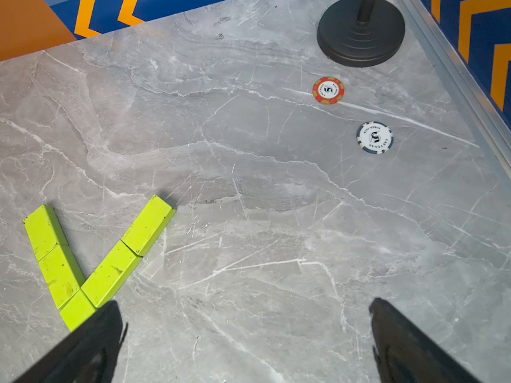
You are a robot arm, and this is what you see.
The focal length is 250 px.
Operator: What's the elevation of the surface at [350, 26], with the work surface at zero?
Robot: 1.7 cm.
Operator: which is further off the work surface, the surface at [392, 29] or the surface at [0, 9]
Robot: The surface at [0, 9].
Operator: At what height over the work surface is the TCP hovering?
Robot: 17.8 cm.
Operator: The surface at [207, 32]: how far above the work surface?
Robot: 0.0 cm.
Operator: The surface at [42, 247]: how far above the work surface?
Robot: 1.5 cm.
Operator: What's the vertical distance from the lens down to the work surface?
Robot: 28.4 cm.
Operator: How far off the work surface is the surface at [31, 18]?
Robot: 4.7 cm.
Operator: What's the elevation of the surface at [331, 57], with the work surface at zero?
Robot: 0.0 cm.
